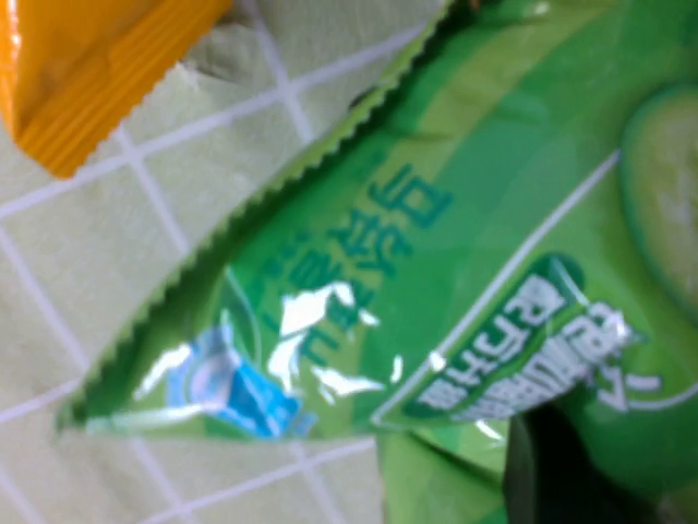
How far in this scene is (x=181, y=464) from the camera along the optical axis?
0.619ft

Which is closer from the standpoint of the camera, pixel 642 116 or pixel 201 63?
pixel 642 116

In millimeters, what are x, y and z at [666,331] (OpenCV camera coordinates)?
(39, 7, 81)

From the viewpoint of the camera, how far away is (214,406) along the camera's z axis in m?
0.09

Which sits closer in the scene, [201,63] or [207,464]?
[201,63]

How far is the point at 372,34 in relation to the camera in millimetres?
146

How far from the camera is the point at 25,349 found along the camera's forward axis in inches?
6.88

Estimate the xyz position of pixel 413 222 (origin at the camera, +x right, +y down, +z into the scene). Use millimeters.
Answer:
(9, -7, 85)

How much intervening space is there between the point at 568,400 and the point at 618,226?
0.084 ft

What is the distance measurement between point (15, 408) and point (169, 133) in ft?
0.29

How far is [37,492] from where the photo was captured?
0.19 m

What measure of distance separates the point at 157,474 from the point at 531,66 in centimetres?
15.4

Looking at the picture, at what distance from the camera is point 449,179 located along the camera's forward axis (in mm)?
86

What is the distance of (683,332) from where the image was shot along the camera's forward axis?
82mm

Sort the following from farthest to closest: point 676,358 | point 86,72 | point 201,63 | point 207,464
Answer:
point 207,464 → point 201,63 → point 86,72 → point 676,358

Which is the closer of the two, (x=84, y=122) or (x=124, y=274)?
(x=84, y=122)

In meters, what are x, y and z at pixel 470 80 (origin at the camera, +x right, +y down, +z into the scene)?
(0.017, -0.027, 0.091)

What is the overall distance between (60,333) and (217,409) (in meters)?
0.10

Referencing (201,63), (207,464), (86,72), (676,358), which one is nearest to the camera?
(676,358)

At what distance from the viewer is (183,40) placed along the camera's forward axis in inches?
4.53

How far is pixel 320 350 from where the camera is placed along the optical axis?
0.09 m
